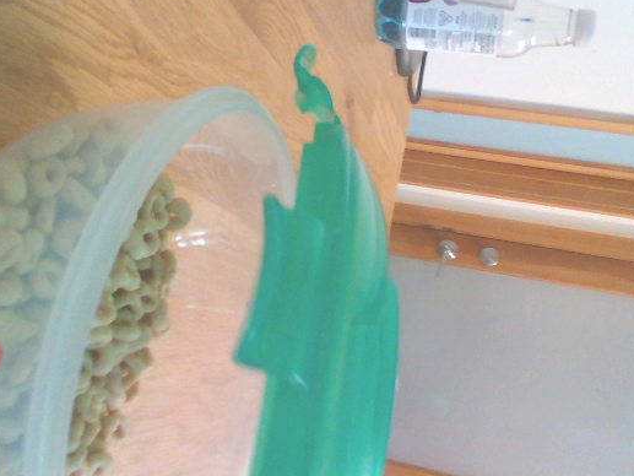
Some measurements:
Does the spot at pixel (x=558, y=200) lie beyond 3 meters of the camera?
No
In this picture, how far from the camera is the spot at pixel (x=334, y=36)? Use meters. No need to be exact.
0.6
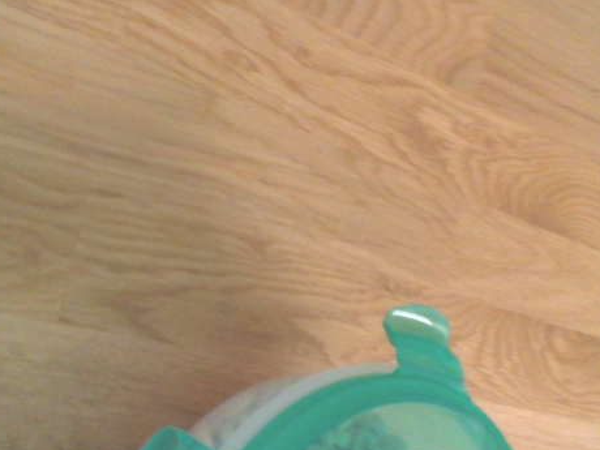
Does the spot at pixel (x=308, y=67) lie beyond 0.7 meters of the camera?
No
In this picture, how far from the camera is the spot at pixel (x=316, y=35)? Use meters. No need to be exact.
0.4
